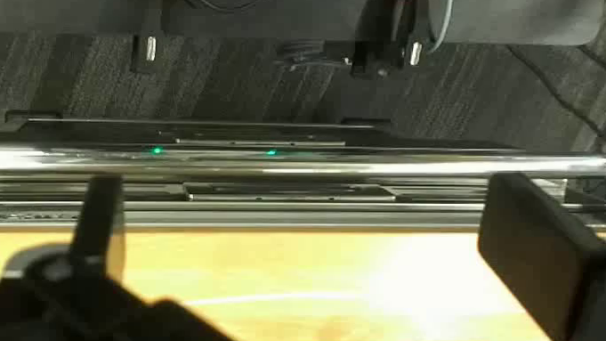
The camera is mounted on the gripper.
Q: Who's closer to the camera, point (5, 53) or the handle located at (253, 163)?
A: the handle located at (253, 163)
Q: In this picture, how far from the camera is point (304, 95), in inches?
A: about 55.5 inches
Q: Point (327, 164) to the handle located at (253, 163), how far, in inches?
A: about 2.5 inches
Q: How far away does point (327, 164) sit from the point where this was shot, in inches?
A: about 22.5 inches
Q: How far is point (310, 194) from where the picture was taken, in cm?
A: about 58.5 centimeters
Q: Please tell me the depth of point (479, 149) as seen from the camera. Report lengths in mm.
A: about 615 millimeters
